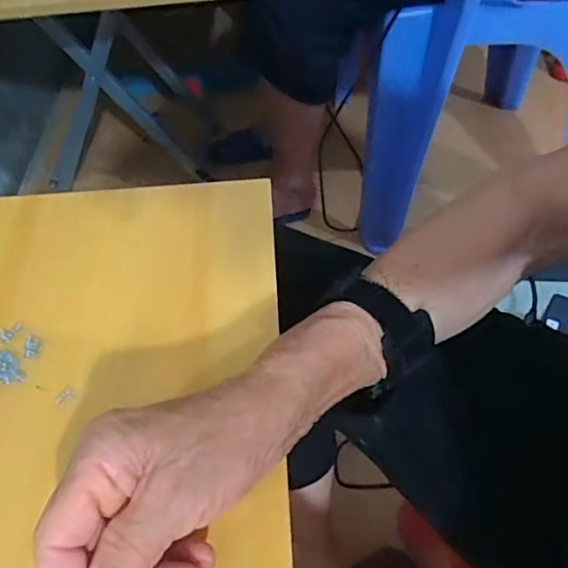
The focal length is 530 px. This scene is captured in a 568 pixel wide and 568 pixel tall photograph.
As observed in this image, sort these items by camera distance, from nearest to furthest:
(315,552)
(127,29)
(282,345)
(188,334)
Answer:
(282,345) → (188,334) → (315,552) → (127,29)

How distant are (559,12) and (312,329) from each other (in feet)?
2.256

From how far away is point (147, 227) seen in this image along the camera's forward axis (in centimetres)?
38.6

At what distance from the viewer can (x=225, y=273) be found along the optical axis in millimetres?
360

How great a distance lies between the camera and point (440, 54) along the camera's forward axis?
2.531 ft

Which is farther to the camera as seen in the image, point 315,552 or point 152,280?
point 315,552

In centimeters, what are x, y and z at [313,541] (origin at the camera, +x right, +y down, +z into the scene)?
(3.2, 30.0, 63.6)

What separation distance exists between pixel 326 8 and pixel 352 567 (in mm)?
710

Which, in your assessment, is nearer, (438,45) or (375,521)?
(375,521)

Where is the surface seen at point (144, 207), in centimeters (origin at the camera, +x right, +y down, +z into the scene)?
(-10.7, -5.8, 39.8)

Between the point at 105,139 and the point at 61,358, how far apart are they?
948mm

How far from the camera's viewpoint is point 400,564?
0.678 metres

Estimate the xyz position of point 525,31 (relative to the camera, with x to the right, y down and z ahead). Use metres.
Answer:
(0.325, -0.342, 0.744)

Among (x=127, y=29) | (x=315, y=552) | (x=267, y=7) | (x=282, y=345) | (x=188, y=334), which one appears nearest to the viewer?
(x=282, y=345)

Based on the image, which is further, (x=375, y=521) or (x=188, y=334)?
(x=375, y=521)

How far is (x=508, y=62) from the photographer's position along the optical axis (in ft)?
3.731

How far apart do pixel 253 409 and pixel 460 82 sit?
1143 mm

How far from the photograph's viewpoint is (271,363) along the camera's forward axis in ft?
0.825

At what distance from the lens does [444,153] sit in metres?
1.098

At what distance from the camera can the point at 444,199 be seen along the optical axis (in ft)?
3.638

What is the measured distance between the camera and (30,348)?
1.072 feet

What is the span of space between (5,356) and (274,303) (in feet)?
0.563

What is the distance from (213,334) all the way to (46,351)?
0.105 metres
